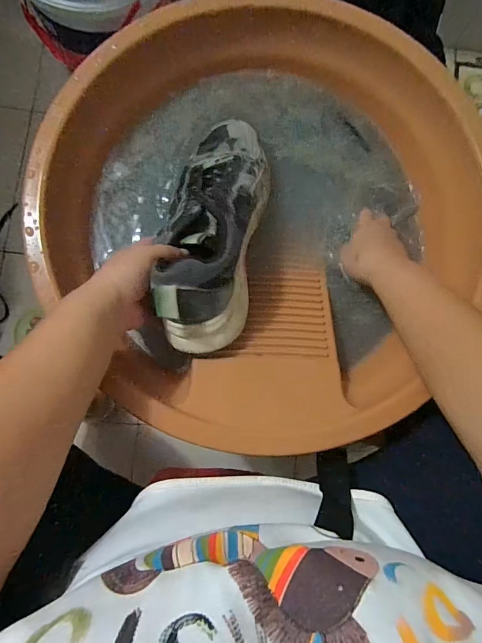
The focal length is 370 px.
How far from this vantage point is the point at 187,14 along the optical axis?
1.400ft

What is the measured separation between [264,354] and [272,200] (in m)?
0.192

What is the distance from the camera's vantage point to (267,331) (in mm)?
421

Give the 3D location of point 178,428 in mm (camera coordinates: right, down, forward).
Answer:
(-60, 102, 356)

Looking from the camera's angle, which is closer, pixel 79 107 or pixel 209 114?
pixel 79 107

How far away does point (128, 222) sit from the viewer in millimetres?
445

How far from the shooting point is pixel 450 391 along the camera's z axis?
0.309m

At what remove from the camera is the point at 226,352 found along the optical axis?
0.404m

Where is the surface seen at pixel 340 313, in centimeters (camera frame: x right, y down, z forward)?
(12.0, -1.0, 45.0)

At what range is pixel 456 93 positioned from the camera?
1.345ft

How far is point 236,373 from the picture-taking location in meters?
0.397

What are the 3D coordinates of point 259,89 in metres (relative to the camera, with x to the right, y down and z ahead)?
(0.024, -0.297, 0.479)

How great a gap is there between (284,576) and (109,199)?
1.364 feet

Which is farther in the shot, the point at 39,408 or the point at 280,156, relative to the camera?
the point at 280,156

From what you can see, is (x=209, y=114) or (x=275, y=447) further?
(x=209, y=114)

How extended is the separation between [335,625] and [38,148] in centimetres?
45.3

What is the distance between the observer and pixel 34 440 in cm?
25.8

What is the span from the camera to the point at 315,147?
471mm

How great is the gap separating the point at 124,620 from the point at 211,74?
0.545 m

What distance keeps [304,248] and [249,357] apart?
0.154m

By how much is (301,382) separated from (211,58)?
410 millimetres

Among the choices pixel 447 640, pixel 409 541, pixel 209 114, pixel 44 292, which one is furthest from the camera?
pixel 209 114

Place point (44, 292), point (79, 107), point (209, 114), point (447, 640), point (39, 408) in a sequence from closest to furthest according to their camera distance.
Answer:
point (447, 640), point (39, 408), point (44, 292), point (79, 107), point (209, 114)
